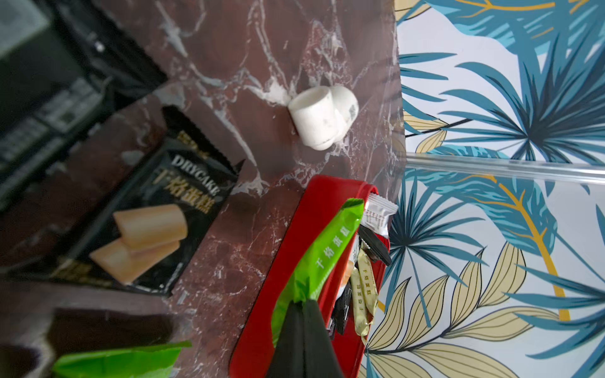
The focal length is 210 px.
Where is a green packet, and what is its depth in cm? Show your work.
Pixel: (318, 261)
Endpoints: (273, 341), (354, 198)
Apparent span = sqrt((354 - 273)^2 + (341 - 198)^2) = 164 px
True span: about 8.3 cm
Depth = focal length * true span / apparent span = 210 * 8.3 / 164 = 10.6 cm
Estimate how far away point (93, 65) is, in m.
0.069
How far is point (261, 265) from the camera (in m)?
0.172
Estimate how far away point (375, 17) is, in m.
0.287
